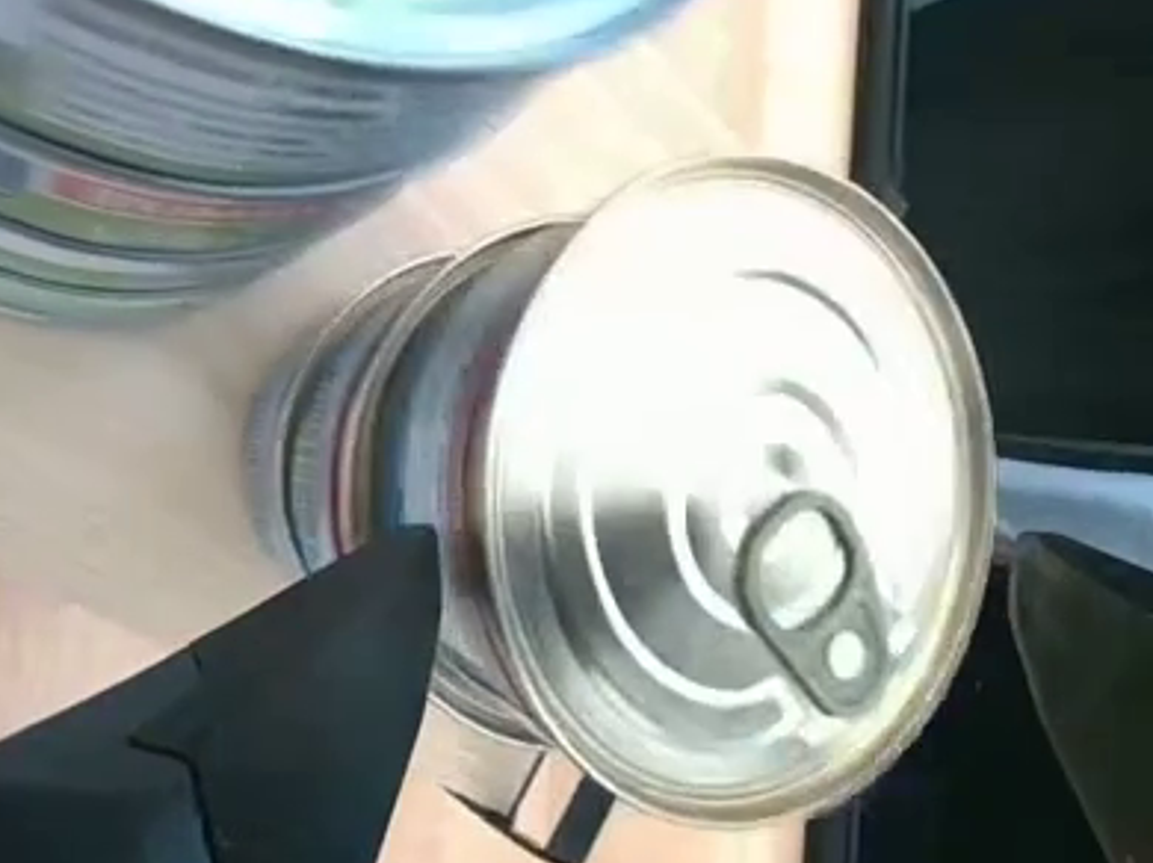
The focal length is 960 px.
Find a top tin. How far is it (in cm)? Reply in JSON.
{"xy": [734, 512], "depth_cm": 11.9}
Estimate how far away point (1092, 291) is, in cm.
136.7
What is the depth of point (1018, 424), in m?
1.468
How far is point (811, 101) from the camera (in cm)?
50.7
